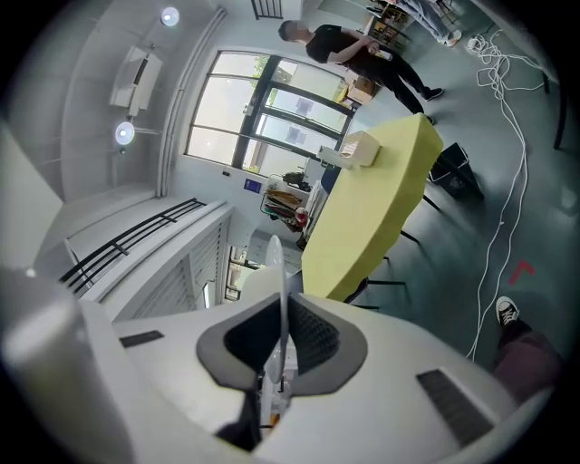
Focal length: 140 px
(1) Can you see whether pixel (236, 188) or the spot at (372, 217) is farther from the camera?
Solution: pixel (236, 188)
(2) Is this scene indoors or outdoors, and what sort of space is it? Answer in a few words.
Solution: Indoors, in a large room
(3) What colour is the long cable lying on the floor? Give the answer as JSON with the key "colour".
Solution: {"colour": "white"}
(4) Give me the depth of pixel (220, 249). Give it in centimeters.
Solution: 428
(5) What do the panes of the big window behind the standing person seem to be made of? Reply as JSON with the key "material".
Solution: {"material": "glass"}
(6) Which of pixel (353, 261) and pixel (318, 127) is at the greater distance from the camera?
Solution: pixel (318, 127)
